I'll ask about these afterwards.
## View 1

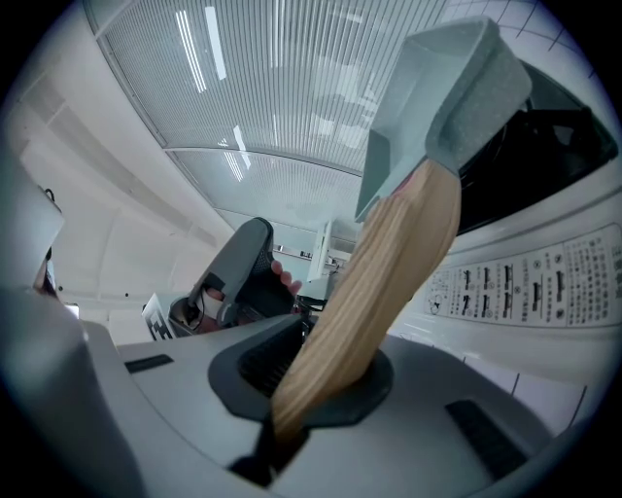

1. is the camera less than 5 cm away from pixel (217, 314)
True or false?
false
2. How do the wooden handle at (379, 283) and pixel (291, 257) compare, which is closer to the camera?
the wooden handle at (379, 283)
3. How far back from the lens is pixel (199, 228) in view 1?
approx. 301.5 cm
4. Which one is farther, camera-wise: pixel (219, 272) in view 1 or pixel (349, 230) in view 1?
pixel (349, 230) in view 1
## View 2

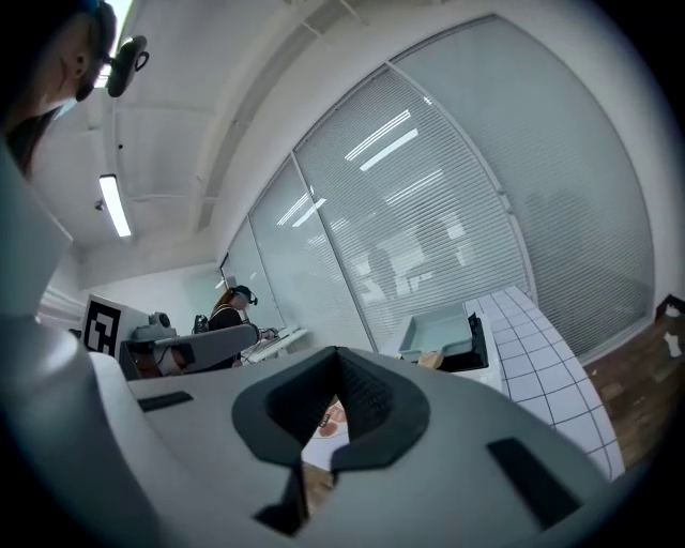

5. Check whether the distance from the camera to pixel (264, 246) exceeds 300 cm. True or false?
false
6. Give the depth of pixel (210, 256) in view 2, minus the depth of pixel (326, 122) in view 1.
261.4 cm
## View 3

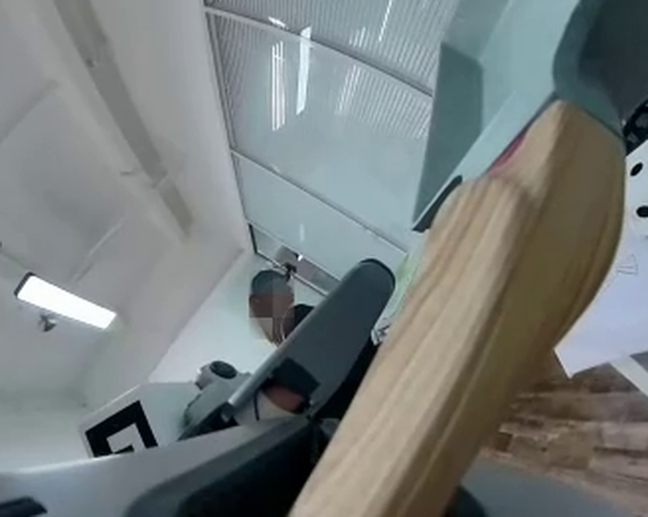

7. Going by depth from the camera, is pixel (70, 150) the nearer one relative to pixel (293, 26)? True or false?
false
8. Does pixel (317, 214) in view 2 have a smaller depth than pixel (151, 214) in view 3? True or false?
true
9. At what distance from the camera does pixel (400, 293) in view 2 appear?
approx. 99.2 cm
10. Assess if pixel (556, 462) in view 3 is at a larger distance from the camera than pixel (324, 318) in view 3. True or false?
true
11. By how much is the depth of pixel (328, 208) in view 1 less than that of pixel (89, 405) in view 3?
186.6 cm
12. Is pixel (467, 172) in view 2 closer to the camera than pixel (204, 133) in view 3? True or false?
true
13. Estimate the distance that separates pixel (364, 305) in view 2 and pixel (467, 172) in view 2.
approx. 105.0 cm
